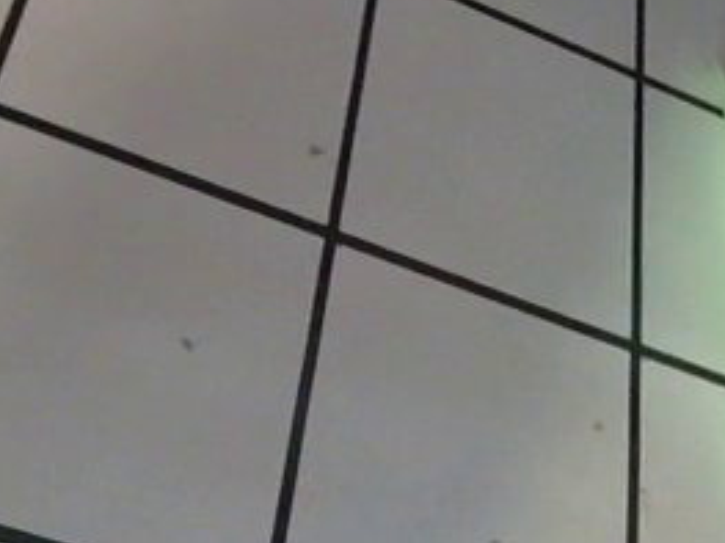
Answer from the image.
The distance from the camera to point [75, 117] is 27.6 cm.
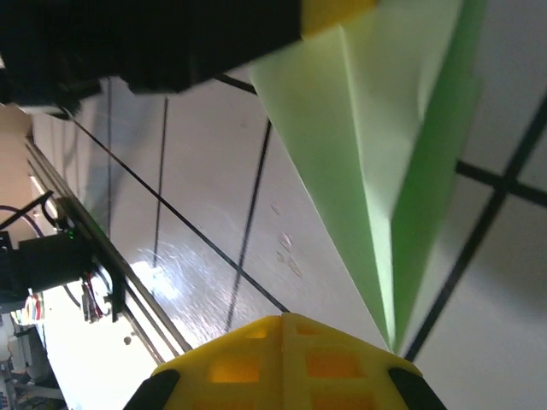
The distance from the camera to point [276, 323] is 8.3 cm.
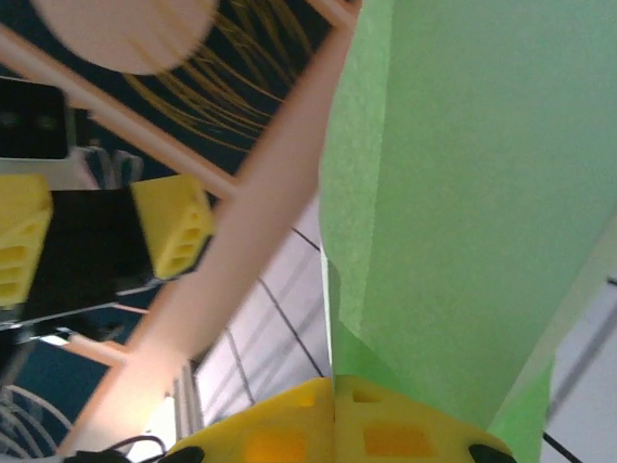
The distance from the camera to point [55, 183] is 24.4 cm.
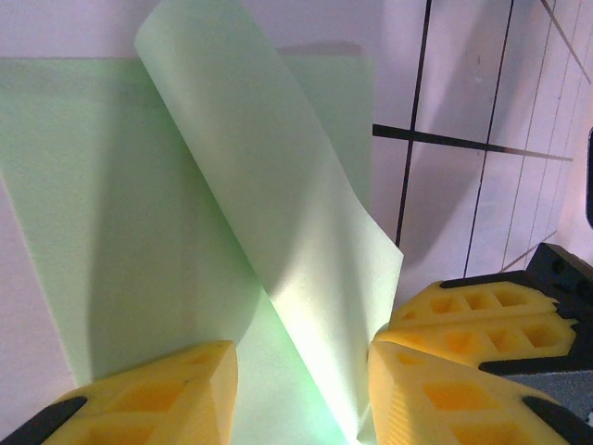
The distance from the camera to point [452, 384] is 7.1 cm.
